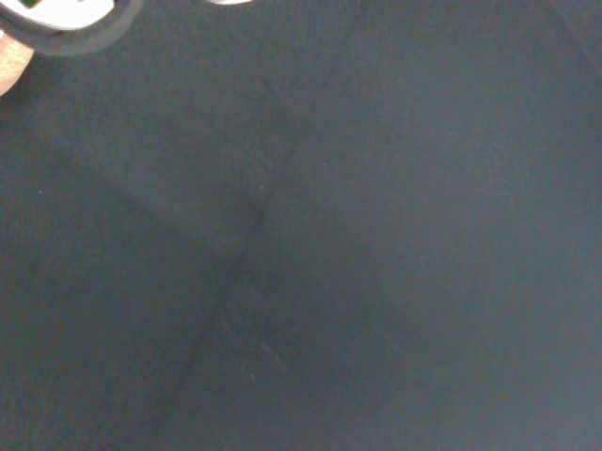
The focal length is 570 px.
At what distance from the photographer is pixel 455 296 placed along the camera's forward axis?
0.477 metres

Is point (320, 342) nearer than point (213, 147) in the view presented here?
No

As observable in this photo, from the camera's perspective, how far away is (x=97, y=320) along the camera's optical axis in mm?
308

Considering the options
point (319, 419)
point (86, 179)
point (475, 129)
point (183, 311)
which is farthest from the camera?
point (475, 129)

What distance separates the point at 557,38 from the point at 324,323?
1.329ft

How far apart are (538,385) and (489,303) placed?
4.07 inches

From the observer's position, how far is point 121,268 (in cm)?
31.8

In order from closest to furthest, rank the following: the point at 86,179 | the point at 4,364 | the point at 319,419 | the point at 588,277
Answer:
the point at 4,364 < the point at 86,179 < the point at 319,419 < the point at 588,277

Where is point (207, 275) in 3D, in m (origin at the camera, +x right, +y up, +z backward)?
(-0.058, -0.030, -0.347)

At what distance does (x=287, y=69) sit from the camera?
1.281 feet

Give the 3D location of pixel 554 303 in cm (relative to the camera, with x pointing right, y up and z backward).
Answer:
(24.1, -7.5, -55.8)

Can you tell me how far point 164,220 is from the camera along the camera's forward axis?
0.333 metres

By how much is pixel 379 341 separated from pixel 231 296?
0.423 ft

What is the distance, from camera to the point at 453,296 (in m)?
0.476

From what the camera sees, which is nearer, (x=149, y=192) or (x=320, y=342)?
(x=149, y=192)

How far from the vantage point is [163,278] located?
331 mm

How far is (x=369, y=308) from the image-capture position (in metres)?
0.421

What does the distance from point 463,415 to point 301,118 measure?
0.905ft

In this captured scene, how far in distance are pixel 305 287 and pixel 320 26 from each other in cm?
18.6

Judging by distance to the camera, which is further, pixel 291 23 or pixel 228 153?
pixel 291 23

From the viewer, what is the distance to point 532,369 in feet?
1.744

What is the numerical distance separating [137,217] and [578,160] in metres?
0.469

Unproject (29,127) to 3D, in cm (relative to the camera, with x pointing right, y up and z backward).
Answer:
(-13.9, 5.1, -29.5)
